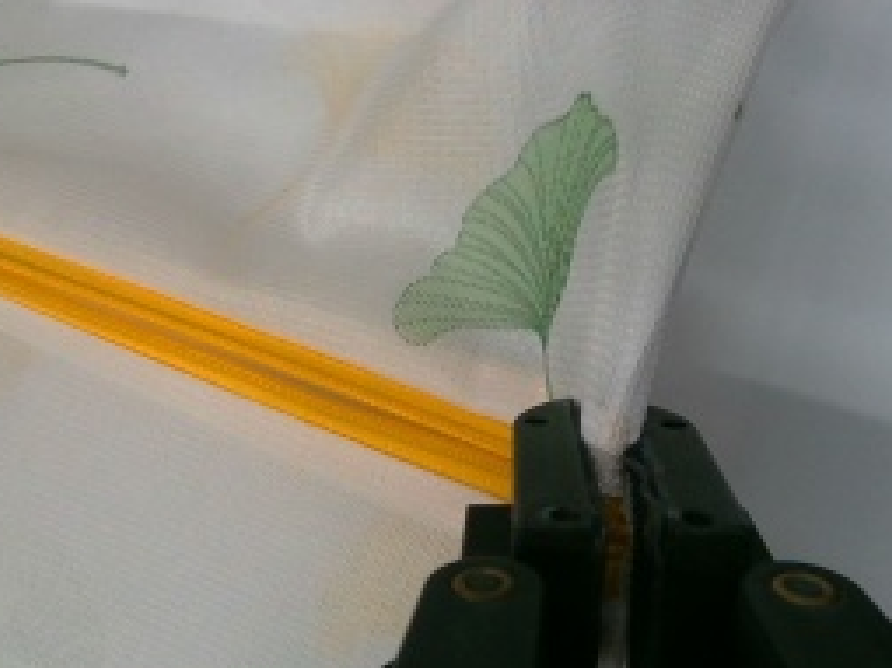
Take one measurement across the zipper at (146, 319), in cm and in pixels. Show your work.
Physical size ≈ 1.3 cm
Edge pixels: (134, 352), (158, 291)
Apparent size = √((158 - 134)² + (352 - 291)²) = 66 px
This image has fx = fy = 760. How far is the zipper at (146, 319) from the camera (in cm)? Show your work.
Distance = focal length × physical size / apparent size = 760 × 1.3 / 66 = 15.0 cm
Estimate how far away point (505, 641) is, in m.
0.061
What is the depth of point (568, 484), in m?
0.080
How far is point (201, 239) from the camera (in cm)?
14.7
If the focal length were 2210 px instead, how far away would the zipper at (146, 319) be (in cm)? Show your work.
Distance = focal length × physical size / apparent size = 2210 × 1.3 / 66 = 43.5 cm
